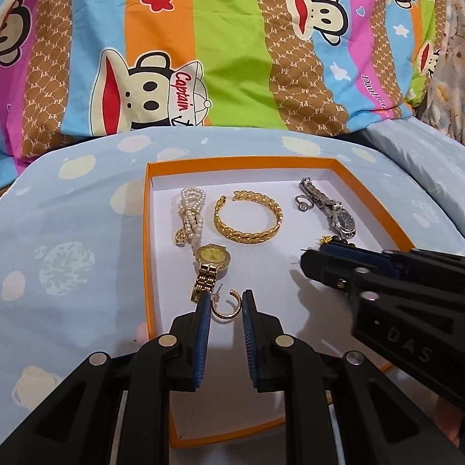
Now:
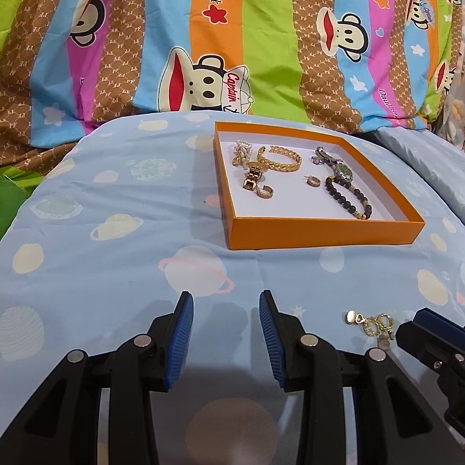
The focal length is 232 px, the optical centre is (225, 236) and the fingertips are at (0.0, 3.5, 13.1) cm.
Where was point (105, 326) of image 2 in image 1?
out of view
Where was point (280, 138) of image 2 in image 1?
[247, 174]
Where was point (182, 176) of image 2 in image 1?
[102, 280]
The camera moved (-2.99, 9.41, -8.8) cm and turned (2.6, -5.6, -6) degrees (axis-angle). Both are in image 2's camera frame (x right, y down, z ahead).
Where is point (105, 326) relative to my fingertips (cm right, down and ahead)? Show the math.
In image 1: out of view, so can't triangulate
Estimated depth ≈ 12.0 cm
Right of the camera ≈ -7.2 cm
Down from the camera ≈ 5.5 cm
From the fingertips = (right, down, depth) − fingertips = (-7.2, 5.5, 12.0) − (0.0, 3.5, 13.1) = (-7.2, 2.0, -1.1) cm
Between the fingers? no
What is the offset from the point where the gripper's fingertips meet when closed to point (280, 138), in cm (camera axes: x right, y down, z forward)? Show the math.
In image 1: (247, 174)
Lens distortion: too large to triangulate
Estimated depth ≈ 31.3 cm
Right of the camera ≈ 8.1 cm
Down from the camera ≈ -14.4 cm
From the fingertips = (right, down, depth) − fingertips = (8.1, -14.4, 31.3) − (0.0, 3.5, 13.1) = (8.1, -17.9, 18.2) cm
Between the fingers? no
